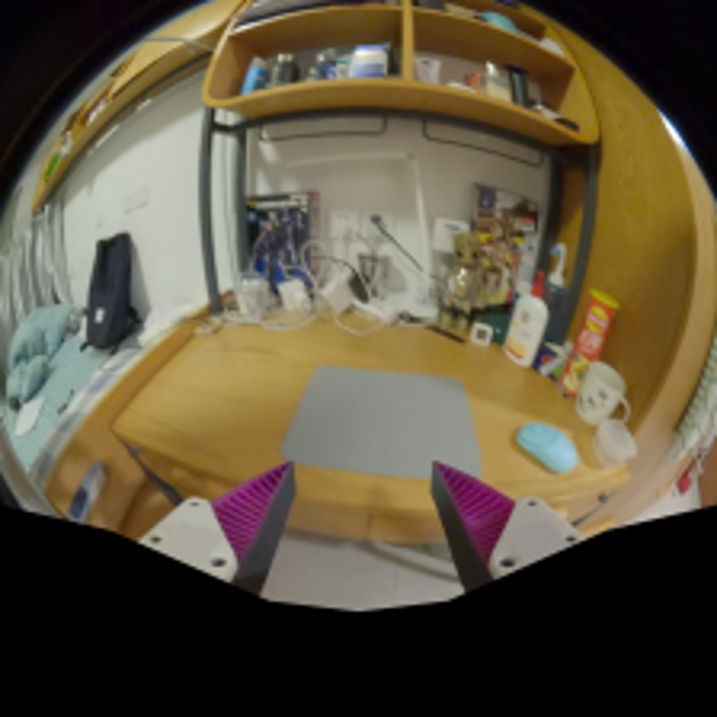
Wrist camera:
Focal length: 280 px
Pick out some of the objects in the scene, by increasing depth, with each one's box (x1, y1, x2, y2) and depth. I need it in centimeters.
- blue computer mouse: [515, 423, 579, 474]; 32.0 cm
- gray mat: [282, 368, 480, 480]; 39.3 cm
- white lotion bottle: [503, 272, 551, 368]; 47.6 cm
- clear plastic cup: [237, 272, 269, 323]; 62.6 cm
- gold robot figurine: [439, 234, 480, 339]; 62.9 cm
- white power adapter: [320, 269, 355, 314]; 65.6 cm
- white power adapter: [278, 278, 310, 310]; 68.4 cm

